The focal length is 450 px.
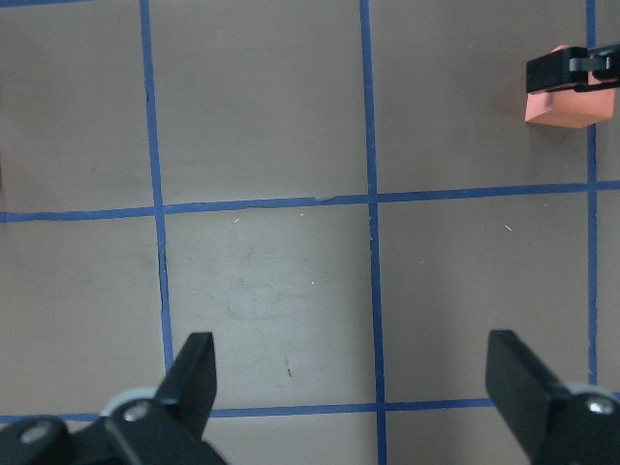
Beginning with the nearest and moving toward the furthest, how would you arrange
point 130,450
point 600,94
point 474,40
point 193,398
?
point 130,450 → point 193,398 → point 600,94 → point 474,40

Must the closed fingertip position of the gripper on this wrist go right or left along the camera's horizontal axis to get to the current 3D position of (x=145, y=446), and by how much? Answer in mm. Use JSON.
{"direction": "left", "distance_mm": 44}

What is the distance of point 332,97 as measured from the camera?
492mm

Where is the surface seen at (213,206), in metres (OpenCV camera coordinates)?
(-0.116, -0.027, 0.503)

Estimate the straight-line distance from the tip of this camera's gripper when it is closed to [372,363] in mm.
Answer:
372

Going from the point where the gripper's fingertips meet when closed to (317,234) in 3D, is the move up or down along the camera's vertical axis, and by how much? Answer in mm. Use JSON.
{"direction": "up", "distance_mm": 34}

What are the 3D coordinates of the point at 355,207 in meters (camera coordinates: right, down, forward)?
(0.041, -0.026, 0.499)

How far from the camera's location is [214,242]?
0.506m

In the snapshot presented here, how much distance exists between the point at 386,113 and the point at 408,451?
0.382 metres

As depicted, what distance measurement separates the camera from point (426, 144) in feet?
1.617

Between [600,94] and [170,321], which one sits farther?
[170,321]

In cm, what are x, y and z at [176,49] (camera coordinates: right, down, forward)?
(-15.4, -19.7, 49.3)

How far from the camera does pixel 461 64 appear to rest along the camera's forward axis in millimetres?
486

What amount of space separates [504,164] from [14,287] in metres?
0.567

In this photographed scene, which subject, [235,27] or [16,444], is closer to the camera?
[16,444]

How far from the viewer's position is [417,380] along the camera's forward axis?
511 mm

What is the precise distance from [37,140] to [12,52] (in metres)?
0.100

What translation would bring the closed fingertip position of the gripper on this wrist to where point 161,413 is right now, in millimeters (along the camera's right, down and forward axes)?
(-46, 2, -59)

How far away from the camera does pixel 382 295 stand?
505 mm

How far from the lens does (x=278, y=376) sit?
0.514 meters

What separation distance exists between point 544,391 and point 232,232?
0.425m

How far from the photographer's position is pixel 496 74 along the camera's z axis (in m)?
0.486

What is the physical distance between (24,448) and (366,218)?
0.431 metres

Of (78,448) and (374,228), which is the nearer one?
(78,448)

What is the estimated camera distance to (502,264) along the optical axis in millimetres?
499

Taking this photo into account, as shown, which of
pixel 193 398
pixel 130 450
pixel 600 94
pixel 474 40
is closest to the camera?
pixel 130 450

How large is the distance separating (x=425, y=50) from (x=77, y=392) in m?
0.548
